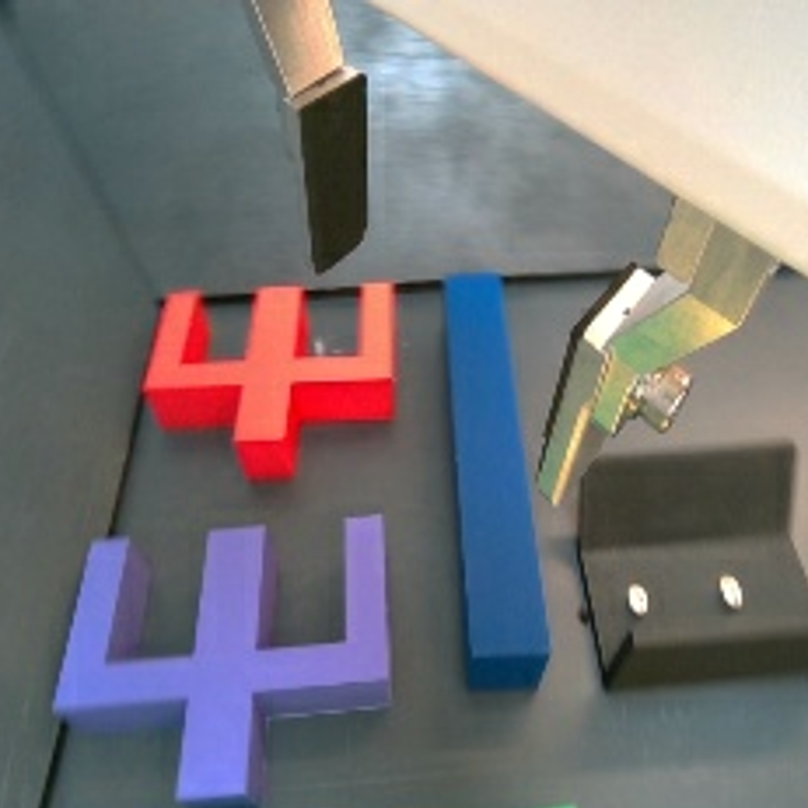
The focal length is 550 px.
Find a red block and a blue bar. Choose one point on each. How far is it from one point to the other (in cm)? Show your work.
Red block: pixel (278, 386), depth ~ 33.7 cm
Blue bar: pixel (508, 631), depth ~ 25.5 cm
Gap across the image ~ 15.6 cm
Depth gap = 33.7 - 25.5 = 8.2 cm
Total distance = sqrt(gap across the image**2 + depth gap**2) = sqrt(15.6**2 + 8.2**2) = 17.6 cm
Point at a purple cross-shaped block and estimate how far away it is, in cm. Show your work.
Location: (225, 694)
Edges: (61, 683), (385, 654)
Size in the image = sqrt((385 - 61)**2 + (683 - 654)**2) = 325 px
Physical size ~ 15.3 cm
Depth = focal length * physical size / size in the image = 550 * 15.3 / 325 = 25.9 cm
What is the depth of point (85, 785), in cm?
26.4
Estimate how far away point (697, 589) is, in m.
0.29
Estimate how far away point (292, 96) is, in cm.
12.9
